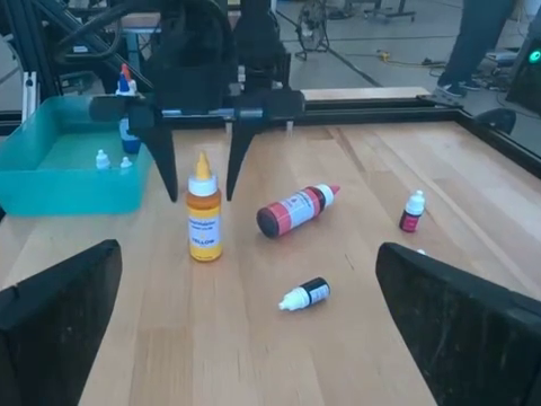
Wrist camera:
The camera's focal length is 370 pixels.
> What would you say the width of the bottle at 204,193 is?
approximately 1.2 in
> How much distance separates the camera from the bottle at 204,193?
approximately 13.1 in
> Next: overall length of the bottle at 204,193.
approximately 4.4 in
